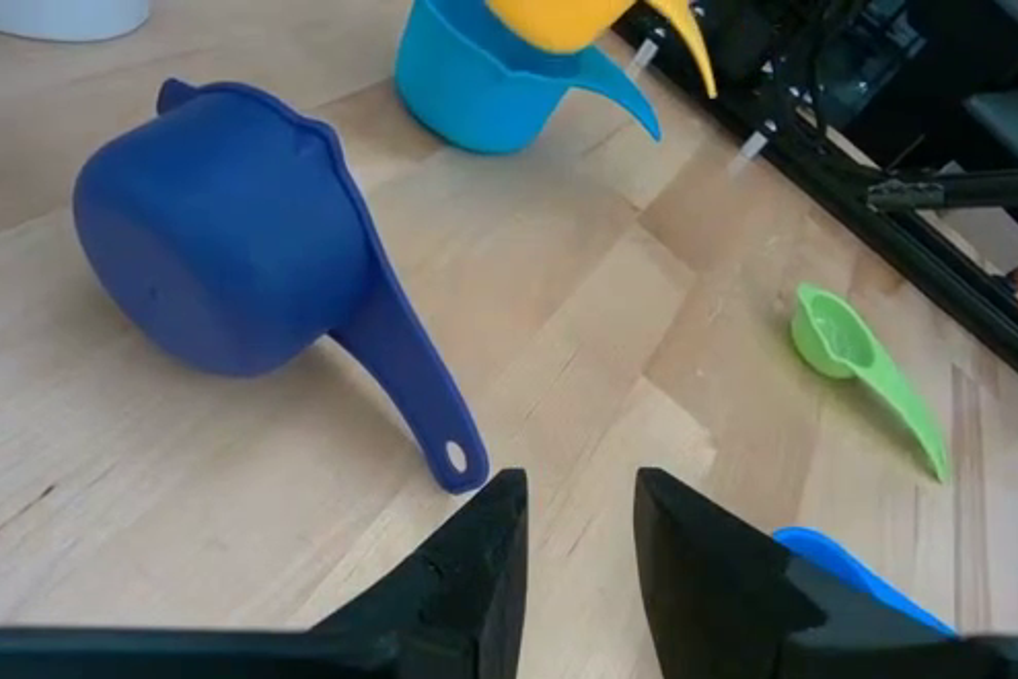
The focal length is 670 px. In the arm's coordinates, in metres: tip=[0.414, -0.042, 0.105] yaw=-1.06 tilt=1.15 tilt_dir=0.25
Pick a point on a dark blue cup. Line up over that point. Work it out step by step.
Dark blue cup: pixel (233, 247)
Spot straight below the gripper: (356, 674)
Gap right in the picture ~ -0.066 m
Gap up in the picture ~ 0.070 m
Picture right, in the arm's axes = (cos(yaw), sin(yaw)) = (cos(-1.06), sin(-1.06)) = (0.489, -0.872)
Picture up, in the arm's axes = (-sin(yaw), cos(yaw)) = (0.872, 0.489)
Move = gap right * picture right + gap up * picture up = -0.066 * (0.489, -0.872) + 0.070 * (0.872, 0.489) = (0.029, 0.092) m
Goal = tip + move = (0.414, -0.042) + (0.029, 0.092) = (0.443, 0.050) m
Distance to move = sqrt(0.029**2 + 0.092**2) = 0.096 m
Already lined up (within 0.02 m)? 0.096 >= 0.02, so no
